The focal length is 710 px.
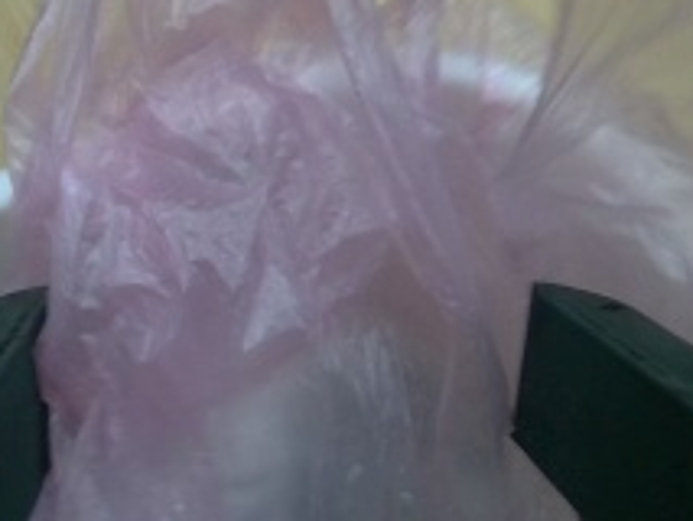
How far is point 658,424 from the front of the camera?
0.267ft

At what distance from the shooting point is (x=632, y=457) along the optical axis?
0.279 feet

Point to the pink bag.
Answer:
[258,223]

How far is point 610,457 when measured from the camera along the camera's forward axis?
0.09 metres

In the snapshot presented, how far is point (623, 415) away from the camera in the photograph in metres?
0.09

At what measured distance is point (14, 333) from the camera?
0.08m

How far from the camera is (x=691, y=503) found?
77mm
